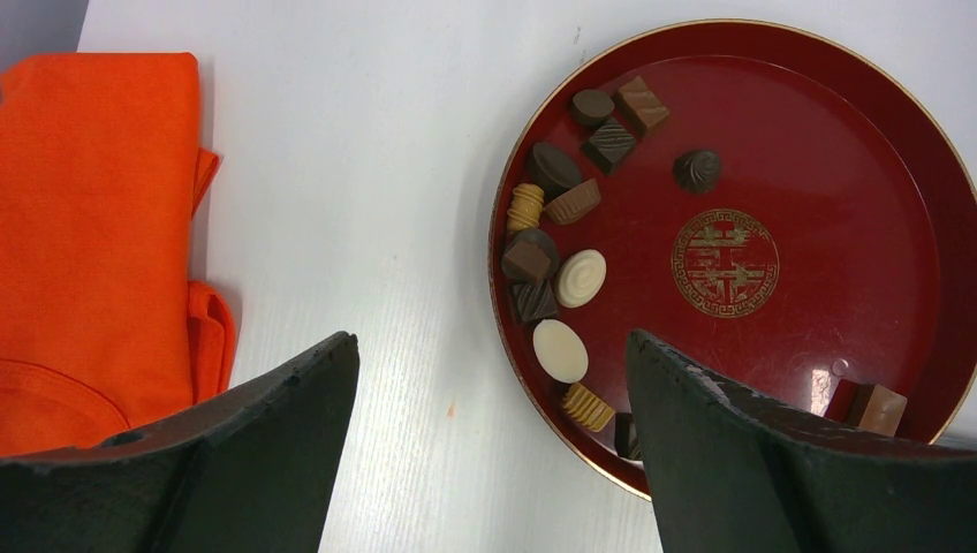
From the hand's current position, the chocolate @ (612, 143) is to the right.
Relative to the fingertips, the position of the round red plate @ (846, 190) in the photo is higher.
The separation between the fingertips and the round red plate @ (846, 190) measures 29.9 cm.
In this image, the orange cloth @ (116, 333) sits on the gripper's left.
